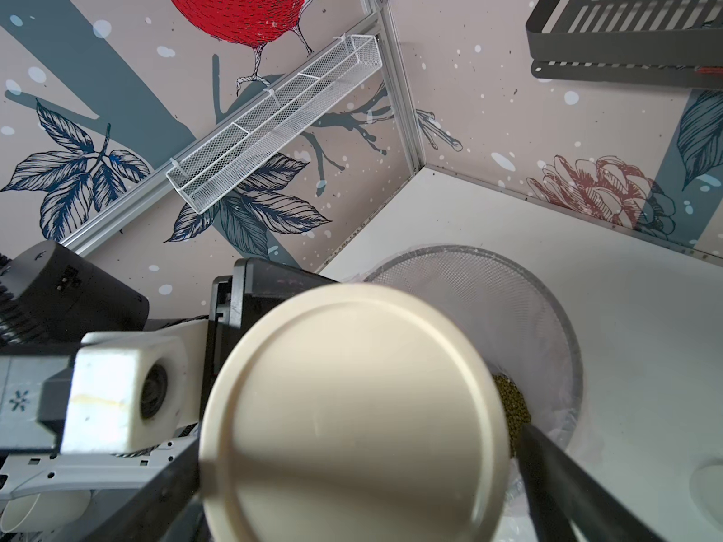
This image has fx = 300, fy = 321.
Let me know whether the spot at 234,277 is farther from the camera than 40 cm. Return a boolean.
False

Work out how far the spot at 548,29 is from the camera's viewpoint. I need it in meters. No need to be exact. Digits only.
0.36

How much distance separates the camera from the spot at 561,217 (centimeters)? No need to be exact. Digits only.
62

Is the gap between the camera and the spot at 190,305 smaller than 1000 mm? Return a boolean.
True

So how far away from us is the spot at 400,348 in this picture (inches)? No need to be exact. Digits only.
3

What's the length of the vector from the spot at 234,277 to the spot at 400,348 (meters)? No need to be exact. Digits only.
0.12

